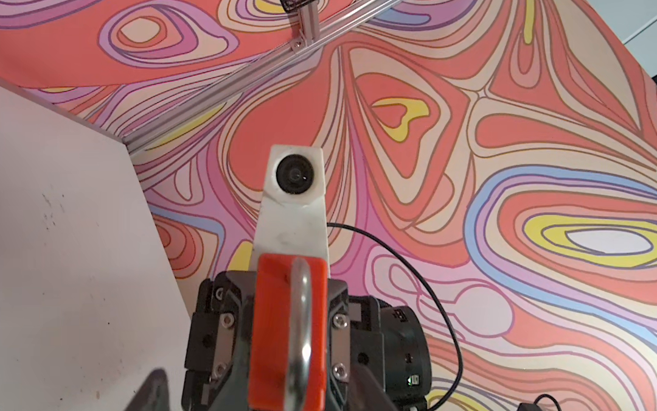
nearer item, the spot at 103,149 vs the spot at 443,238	The spot at 103,149.
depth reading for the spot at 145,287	63 cm.
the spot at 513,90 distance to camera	84 cm.
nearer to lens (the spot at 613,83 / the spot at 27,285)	The spot at 27,285.
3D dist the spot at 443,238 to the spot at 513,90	30 cm.
